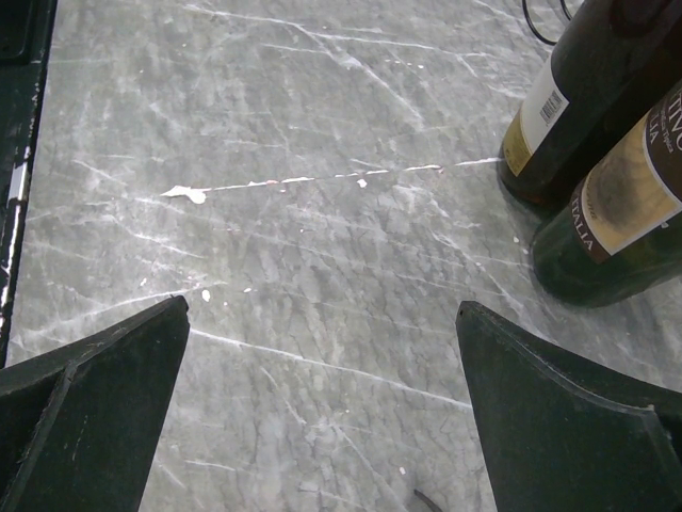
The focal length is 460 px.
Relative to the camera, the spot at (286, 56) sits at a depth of 40.3 cm.
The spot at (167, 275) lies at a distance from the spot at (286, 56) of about 21.7 cm.
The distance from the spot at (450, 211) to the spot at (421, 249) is 3.9 cm.
